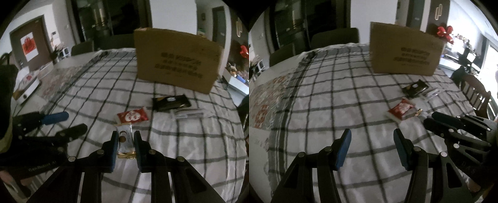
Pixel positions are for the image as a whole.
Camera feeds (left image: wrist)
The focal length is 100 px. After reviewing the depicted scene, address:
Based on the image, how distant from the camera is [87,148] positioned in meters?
0.16

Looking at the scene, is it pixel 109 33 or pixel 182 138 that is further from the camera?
pixel 109 33

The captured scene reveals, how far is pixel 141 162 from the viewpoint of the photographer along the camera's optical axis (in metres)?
0.07

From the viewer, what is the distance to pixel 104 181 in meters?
0.12

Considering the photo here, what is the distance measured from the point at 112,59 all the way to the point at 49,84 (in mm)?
405

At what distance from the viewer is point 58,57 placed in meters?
1.59

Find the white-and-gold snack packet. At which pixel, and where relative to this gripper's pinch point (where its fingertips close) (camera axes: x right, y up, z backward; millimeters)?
(125, 140), offset (-2, -5, 14)

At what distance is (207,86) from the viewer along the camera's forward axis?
0.617 ft

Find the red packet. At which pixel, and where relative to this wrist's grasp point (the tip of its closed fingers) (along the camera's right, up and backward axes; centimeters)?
[134,116], offset (1.3, 2.0, -4.4)

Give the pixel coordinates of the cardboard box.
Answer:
[176, 59]

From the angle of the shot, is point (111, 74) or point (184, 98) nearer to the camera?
point (184, 98)

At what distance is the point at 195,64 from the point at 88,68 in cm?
44.0

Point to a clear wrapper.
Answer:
(189,114)

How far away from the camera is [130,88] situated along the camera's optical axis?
0.26 meters

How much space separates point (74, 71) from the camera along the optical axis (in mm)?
441

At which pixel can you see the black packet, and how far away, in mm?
(171,102), 195 mm

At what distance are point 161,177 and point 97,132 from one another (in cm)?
15.4

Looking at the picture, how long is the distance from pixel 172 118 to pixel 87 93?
24.1 centimetres

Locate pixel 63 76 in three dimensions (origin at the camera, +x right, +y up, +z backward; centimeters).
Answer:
(-34.5, 17.2, -43.0)

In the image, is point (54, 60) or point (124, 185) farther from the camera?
point (54, 60)

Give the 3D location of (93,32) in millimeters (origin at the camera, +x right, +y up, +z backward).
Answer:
(-614, 1408, -1312)

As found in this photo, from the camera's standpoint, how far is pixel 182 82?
22.1cm
